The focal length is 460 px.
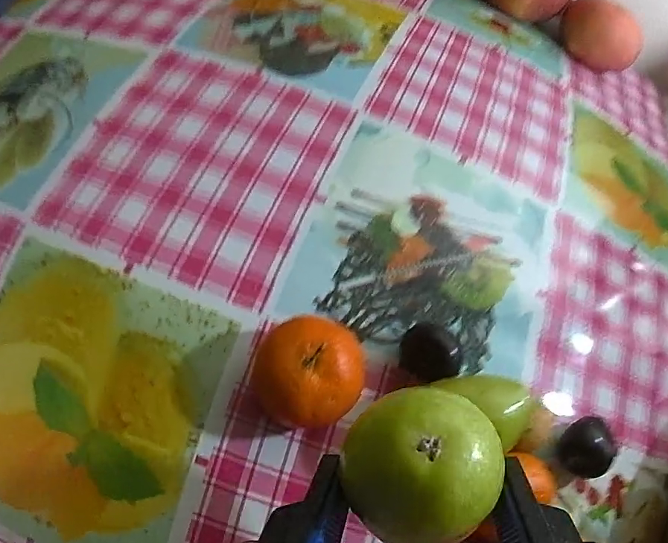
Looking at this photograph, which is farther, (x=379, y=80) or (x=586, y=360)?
(x=379, y=80)

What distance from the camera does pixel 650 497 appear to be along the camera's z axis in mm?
180

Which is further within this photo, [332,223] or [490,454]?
[332,223]

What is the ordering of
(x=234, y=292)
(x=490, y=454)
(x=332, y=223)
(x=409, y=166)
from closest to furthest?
(x=490, y=454) → (x=234, y=292) → (x=332, y=223) → (x=409, y=166)

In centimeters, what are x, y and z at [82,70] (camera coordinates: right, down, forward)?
(-15.2, -12.3, 22.4)

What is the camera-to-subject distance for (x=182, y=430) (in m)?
0.161

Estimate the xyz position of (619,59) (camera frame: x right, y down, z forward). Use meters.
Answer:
(0.228, -0.193, 0.306)

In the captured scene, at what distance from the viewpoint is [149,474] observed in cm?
15.1

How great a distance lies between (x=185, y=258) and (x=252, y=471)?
0.091 metres

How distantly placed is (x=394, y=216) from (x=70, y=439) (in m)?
0.174

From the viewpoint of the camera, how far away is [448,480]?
83 mm

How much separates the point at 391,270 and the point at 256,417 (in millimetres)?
87

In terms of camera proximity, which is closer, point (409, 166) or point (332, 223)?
point (332, 223)

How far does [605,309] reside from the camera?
22.1 centimetres

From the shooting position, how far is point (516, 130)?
26.0cm

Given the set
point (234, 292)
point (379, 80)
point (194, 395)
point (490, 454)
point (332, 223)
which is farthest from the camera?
point (379, 80)

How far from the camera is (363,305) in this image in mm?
197

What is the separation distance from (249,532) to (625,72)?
471mm

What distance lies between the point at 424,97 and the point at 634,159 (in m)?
0.173

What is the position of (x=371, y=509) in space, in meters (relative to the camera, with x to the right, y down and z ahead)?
(0.007, 0.051, 0.090)

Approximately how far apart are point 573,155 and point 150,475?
296 millimetres

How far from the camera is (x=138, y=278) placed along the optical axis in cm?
18.2

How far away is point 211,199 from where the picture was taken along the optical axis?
20.4 cm
